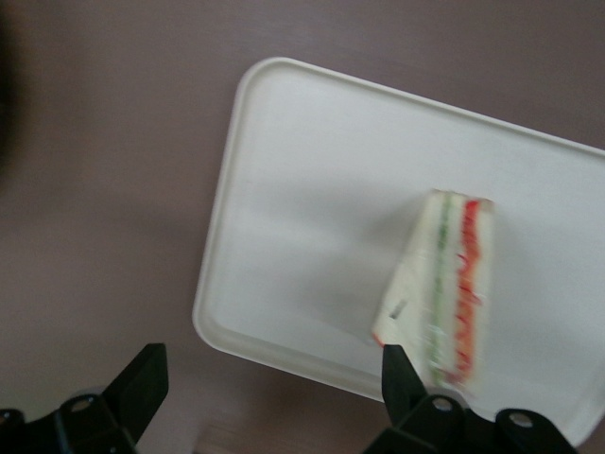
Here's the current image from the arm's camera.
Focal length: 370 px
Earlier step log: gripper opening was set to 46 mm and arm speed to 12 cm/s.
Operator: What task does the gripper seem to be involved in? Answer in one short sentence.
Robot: It seems to be picking up or placing a wrapped sandwich on a tray.
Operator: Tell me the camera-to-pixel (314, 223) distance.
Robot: 315 mm.
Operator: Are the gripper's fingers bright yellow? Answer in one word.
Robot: No
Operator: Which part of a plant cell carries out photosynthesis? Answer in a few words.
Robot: The chloroplast
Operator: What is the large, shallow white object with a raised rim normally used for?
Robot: Holding or carrying items
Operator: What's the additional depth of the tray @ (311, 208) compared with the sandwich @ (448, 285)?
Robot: 64 mm.
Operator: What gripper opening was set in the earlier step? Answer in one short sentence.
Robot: The gripper opening was set to 46 mm.
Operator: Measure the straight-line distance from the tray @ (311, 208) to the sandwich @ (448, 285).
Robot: 125 mm.
